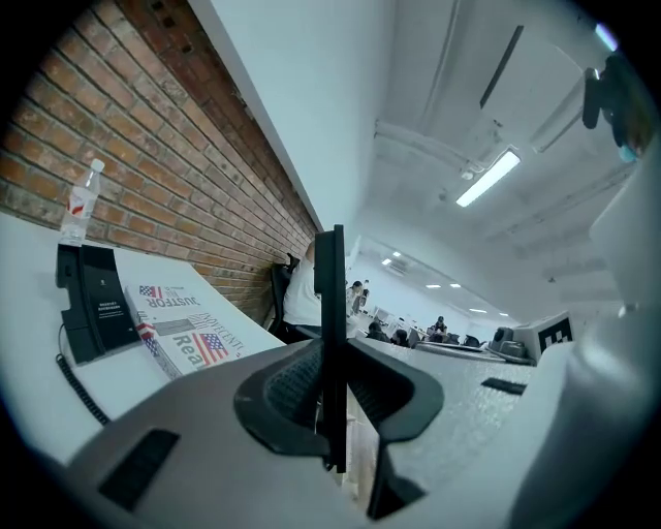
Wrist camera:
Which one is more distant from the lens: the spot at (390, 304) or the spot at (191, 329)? The spot at (390, 304) sits farther back.
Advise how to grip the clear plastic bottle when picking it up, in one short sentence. Grip it gently around the middle and keep it upright so that it doesn't get crushed or tip over.
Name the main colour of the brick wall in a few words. Reddish brown
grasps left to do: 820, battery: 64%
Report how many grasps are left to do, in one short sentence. There are 820 grasps left to do.
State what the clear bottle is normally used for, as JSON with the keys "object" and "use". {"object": "clear bottle", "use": "holding drinking water"}
